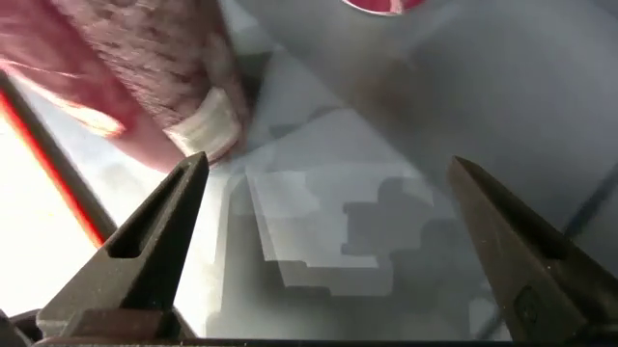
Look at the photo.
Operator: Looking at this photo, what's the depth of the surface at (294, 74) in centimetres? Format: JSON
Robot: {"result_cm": 18.1}
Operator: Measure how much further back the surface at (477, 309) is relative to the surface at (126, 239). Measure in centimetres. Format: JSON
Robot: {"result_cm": 5.7}
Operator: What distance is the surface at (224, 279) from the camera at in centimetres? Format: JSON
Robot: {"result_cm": 14.1}
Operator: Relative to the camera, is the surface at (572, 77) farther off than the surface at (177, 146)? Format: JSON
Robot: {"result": true}
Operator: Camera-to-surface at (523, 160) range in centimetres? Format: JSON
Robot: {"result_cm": 16.6}
